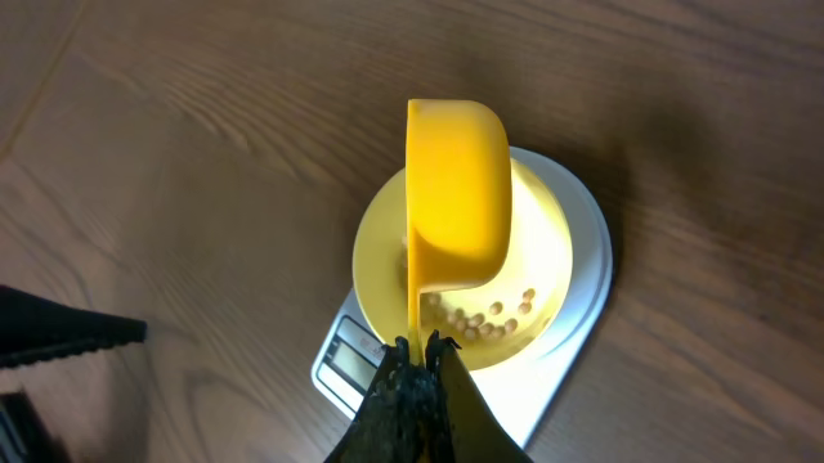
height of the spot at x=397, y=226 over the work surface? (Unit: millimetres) It's 60 millimetres up.
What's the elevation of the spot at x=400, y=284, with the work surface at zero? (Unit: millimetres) Its height is 53 millimetres.
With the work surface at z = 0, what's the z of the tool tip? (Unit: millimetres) The drop is 196 millimetres.
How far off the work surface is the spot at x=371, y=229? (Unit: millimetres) Its height is 77 millimetres.
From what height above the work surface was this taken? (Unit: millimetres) The camera is at 287 millimetres.
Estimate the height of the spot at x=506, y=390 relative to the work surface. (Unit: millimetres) It's 24 millimetres up.
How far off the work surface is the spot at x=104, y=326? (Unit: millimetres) Its height is 163 millimetres.
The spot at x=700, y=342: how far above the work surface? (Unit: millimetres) Its height is 0 millimetres.
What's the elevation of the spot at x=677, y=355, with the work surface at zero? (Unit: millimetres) Its height is 0 millimetres.
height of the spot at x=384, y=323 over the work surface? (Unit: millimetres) It's 75 millimetres up.
